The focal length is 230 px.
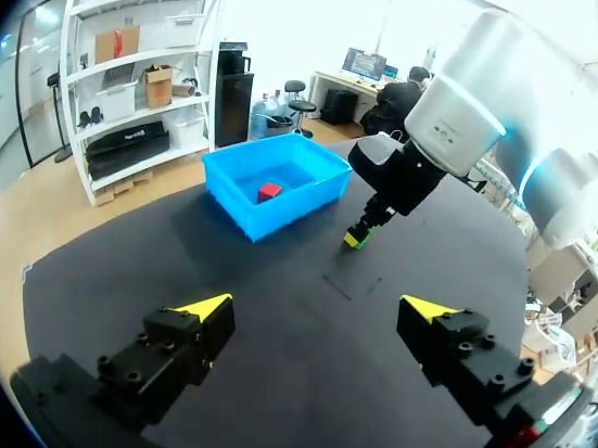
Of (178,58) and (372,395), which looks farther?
(178,58)

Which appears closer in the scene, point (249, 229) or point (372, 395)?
point (372, 395)

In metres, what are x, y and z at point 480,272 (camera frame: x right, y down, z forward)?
(0.367, 0.105, 0.351)

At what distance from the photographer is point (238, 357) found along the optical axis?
0.708 ft

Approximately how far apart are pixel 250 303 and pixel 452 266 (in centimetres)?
35.8

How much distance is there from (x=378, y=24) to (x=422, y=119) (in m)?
3.69

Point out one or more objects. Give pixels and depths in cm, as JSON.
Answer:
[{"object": "box", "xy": [284, 205], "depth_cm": 32.8}]

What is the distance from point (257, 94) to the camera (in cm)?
206.9

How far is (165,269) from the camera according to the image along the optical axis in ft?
0.91

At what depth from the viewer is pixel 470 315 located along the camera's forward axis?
0.07m

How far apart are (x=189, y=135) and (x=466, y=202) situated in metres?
1.81

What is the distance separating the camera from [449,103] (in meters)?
0.16

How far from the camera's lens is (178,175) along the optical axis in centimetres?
155.8

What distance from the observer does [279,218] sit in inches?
13.51

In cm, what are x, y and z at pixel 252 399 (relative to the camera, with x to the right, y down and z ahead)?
(-5.2, 18.4, 18.3)

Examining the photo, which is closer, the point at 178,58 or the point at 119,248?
the point at 119,248

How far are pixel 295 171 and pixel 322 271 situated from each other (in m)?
0.25

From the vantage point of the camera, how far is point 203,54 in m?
1.42
